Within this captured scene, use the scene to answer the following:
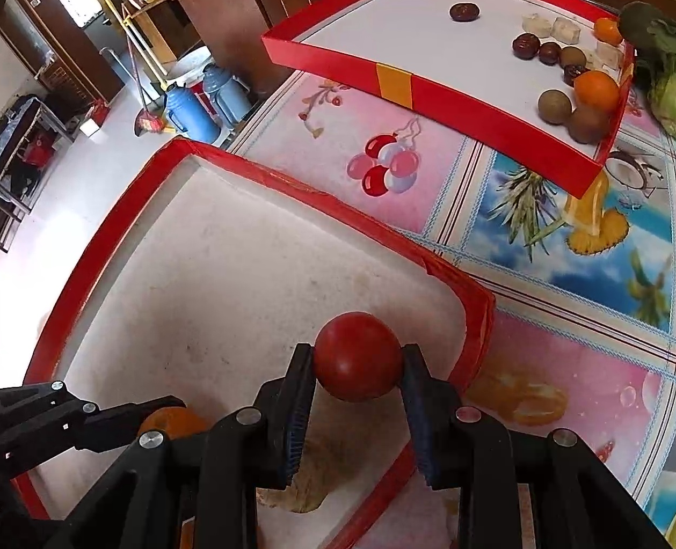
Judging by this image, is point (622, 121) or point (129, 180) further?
point (129, 180)

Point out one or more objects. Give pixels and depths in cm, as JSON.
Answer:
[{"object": "red tomato", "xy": [357, 356], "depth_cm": 10.5}, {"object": "fruit-print tablecloth", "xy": [615, 275], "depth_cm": 12.2}]

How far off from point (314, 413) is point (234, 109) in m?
1.50

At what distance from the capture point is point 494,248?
14.6cm

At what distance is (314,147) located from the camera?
0.19 meters

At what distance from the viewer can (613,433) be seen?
0.10 meters

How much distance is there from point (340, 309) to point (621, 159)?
19.8 cm

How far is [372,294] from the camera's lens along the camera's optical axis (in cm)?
14.8

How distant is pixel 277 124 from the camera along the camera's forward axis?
8.12 inches

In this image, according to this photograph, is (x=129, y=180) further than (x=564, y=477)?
Yes

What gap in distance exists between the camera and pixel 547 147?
0.13 metres

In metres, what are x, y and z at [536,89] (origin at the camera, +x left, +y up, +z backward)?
(-0.134, 0.127, -0.169)

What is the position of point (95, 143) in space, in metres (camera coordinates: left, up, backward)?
(2.045, 1.074, -2.046)

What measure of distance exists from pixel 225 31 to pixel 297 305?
1.44 metres

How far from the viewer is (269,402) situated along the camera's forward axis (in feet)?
0.29

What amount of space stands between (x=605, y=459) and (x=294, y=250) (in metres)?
0.18

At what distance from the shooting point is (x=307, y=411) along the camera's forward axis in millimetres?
95

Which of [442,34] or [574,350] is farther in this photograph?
[442,34]
